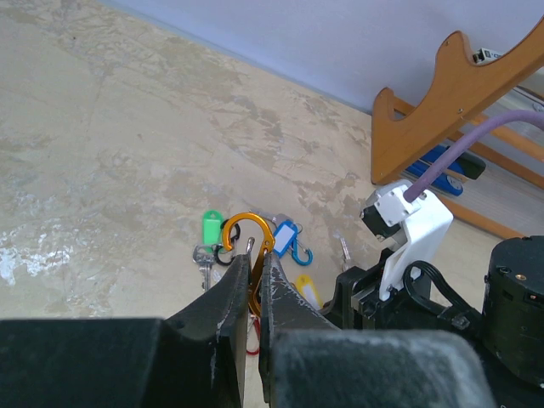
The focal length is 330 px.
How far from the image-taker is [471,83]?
1.152 feet

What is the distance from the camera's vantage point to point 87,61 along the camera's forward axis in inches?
14.83

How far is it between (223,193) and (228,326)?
306 millimetres

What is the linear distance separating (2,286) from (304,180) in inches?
12.51

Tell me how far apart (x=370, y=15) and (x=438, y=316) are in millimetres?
409

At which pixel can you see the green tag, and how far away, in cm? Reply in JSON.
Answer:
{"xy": [210, 228], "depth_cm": 34.1}

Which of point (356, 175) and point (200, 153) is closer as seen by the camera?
point (200, 153)

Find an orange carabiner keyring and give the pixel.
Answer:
(247, 231)

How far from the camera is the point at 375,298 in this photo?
22.5 cm

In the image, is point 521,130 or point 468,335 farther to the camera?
point 521,130

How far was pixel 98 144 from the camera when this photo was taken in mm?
336

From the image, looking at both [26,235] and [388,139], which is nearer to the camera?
[26,235]

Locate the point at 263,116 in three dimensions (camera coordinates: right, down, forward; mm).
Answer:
(-17, -123, 450)

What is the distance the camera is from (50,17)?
384mm

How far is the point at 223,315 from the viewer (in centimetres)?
7.9

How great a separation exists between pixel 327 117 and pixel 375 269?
12.53 inches

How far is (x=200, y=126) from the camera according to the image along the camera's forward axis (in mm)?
399

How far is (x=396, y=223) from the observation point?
0.703ft

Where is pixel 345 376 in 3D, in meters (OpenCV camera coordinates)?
(0.006, 0.015, 0.029)
